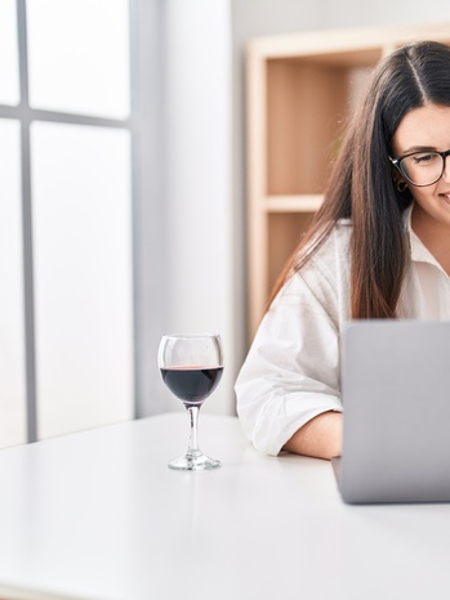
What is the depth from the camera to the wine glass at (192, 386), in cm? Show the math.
Edges: (190, 335), (193, 470)
True size across the view ≈ 18.6 cm
Size in pixels = √((193 − 190)² + (470 − 335)²) = 135 px
Focal length ≈ 1020 px
Depth = focal length × true size / size in pixels = 1020 × 18.6 / 135 = 140.5 cm
